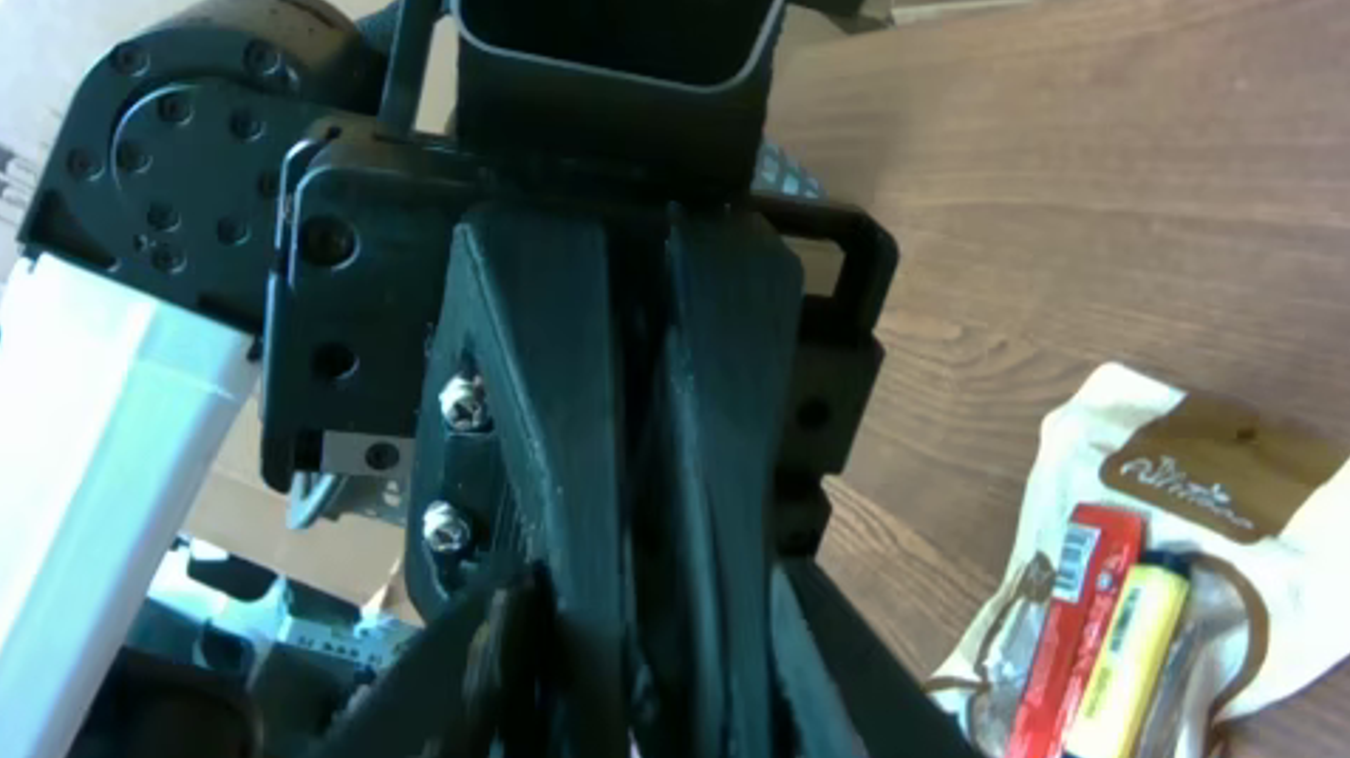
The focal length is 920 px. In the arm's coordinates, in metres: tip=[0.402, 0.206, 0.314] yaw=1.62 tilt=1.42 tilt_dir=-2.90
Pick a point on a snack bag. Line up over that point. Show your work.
Snack bag: pixel (1323, 538)
Going straight down, the gripper lands at: (661, 601)
Gap right in the image ≈ -0.007 m (as if seen from straight overhead; perspective puts the point's pixel right of the landing spot)
Gap up in the image ≈ 0.145 m
Image right, in the arm's axes = (cos(yaw), sin(yaw)) = (cos(1.62), sin(1.62)) = (-0.049, 0.999)
Image up, in the arm's axes = (-sin(yaw), cos(yaw)) = (-0.999, -0.049)
Move = gap right × image right + gap up × image up = -0.007 × (-0.049, 0.999) + 0.145 × (-0.999, -0.049) = (-0.145, -0.014) m
Goal = tip + move = (0.402, 0.206) + (-0.145, -0.014) = (0.257, 0.192) m
Distance to move = √((-0.145)² + (-0.014)²) = 0.146 m
Already lined up (within 0.02 m)? 0.146 ≥ 0.02, so no
